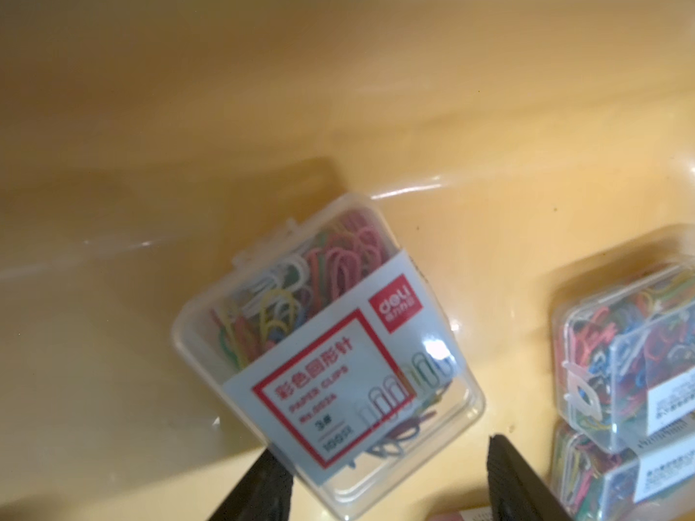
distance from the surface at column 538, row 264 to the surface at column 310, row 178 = 8 cm
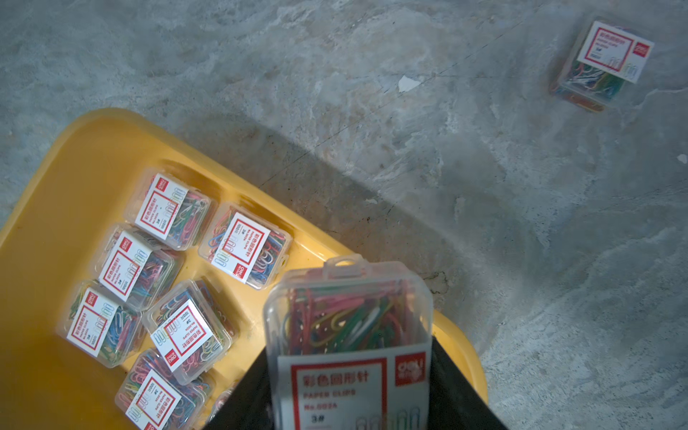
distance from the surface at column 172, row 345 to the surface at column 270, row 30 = 29 cm
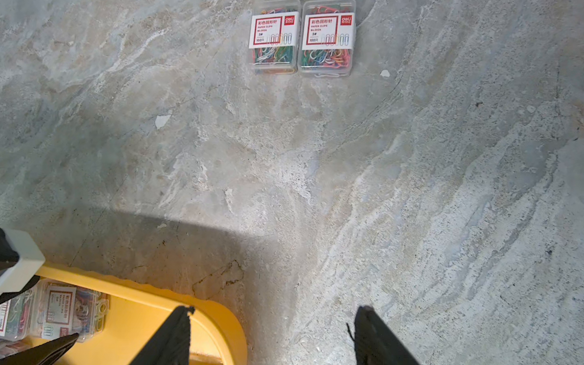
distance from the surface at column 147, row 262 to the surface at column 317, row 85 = 25 cm
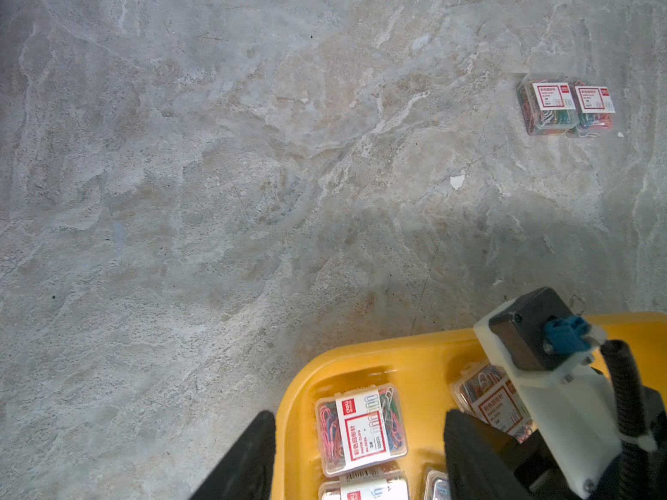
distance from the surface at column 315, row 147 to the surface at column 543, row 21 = 38 cm
